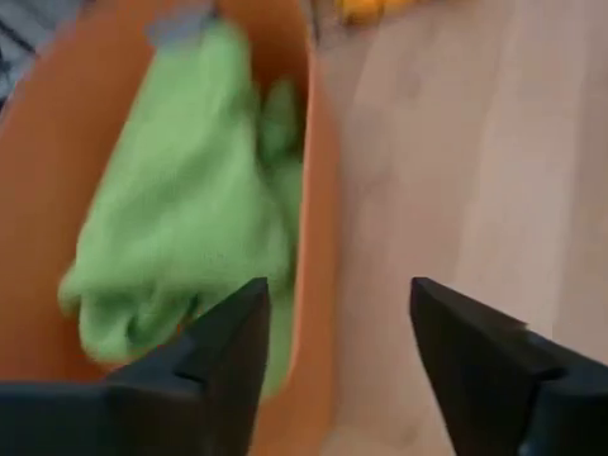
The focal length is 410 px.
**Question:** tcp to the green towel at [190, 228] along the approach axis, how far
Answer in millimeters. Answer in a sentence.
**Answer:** The approach-axis offset between the TCP and the green towel at [190, 228] is 85 mm.

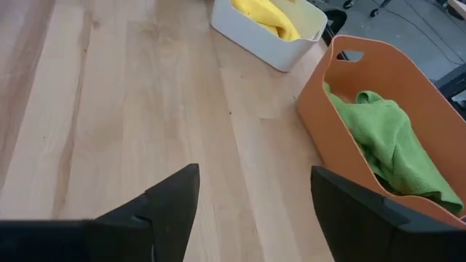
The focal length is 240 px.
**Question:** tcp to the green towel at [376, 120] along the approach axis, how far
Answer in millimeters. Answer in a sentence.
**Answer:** The approach-axis offset between the TCP and the green towel at [376, 120] is 195 mm.

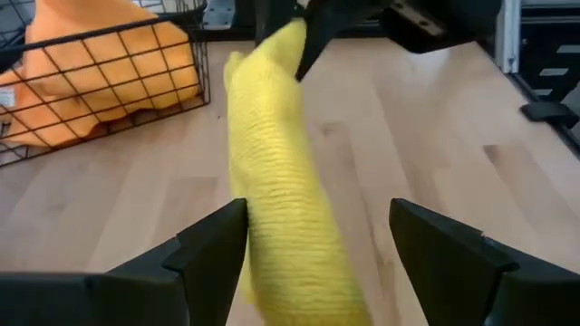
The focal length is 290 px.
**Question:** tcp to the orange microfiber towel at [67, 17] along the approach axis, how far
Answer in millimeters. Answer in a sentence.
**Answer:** The approach-axis offset between the TCP and the orange microfiber towel at [67, 17] is 212 mm.

